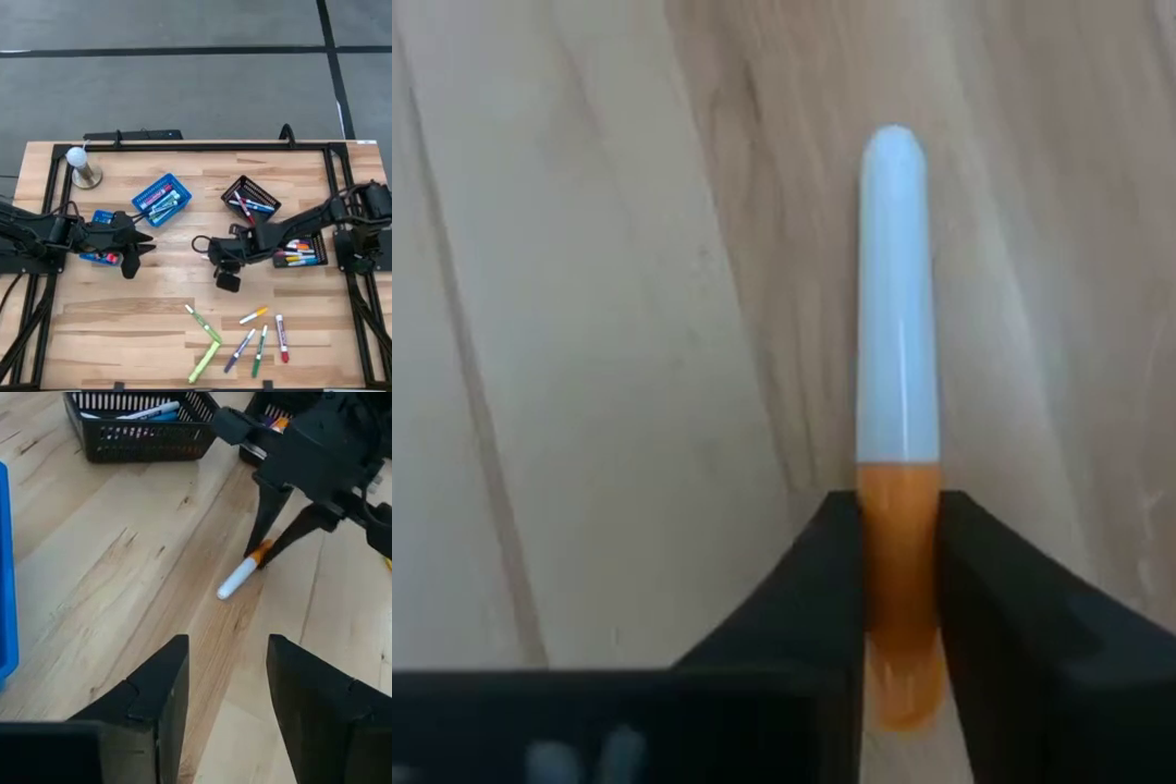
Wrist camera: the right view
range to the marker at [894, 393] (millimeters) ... 98
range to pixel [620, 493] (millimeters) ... 109
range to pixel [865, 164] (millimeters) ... 104
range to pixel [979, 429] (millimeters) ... 106
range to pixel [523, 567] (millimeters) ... 110
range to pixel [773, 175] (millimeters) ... 109
